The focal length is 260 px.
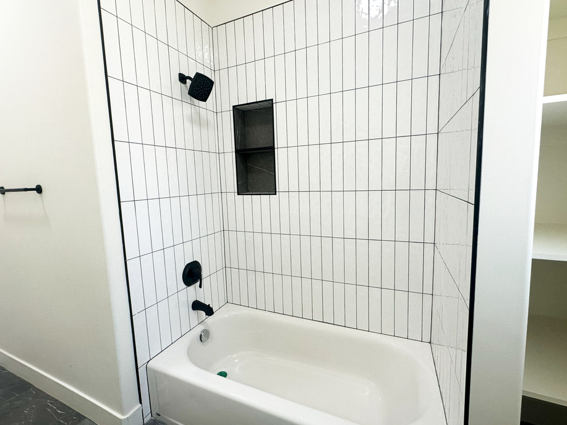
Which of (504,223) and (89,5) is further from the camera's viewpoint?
(89,5)

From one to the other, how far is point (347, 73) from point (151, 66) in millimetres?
1016

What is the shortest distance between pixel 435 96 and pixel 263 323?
65.8 inches

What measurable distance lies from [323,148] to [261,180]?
0.50 m

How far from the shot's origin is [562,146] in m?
1.00

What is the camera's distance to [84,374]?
136cm

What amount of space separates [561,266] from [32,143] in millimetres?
2430

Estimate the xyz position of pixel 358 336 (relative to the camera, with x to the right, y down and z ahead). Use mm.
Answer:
(438, 715, 1518)

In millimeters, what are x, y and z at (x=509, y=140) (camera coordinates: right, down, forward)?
(498, -159, 561)

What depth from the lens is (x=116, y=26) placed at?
1136mm

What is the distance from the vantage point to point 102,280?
1180 millimetres

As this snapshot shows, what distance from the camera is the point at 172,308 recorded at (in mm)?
1481

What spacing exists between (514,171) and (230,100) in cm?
157

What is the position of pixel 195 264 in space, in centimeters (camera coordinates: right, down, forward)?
(-54, 32, 162)

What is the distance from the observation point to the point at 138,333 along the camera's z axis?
129cm

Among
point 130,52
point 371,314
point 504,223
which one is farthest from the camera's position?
point 371,314

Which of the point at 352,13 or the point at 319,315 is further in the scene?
the point at 319,315

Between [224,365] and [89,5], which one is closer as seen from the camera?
[89,5]

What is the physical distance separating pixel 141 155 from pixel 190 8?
100 centimetres

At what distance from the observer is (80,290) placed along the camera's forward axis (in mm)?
1270

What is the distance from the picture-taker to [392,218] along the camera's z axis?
55.0 inches

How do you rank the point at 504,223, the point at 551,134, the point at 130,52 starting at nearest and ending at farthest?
1. the point at 504,223
2. the point at 551,134
3. the point at 130,52

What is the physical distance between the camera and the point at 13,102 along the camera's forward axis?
1289mm
